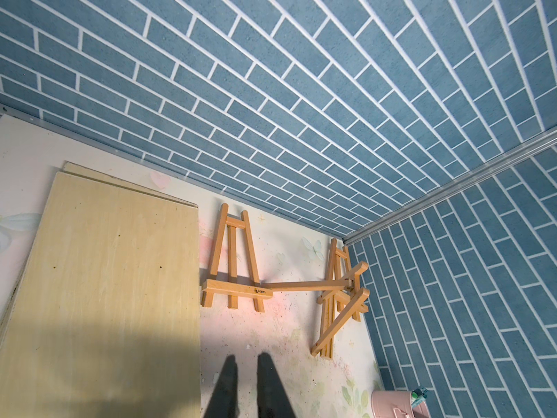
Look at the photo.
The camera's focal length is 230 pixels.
### Identify whether the pale plywood board @ [100, 349] is left or right of the gripper in the image.
left

### How far ahead of the fingertips, along the gripper's axis, is the pale plywood board @ [100, 349]? Give it in cm. Number only.
19.8

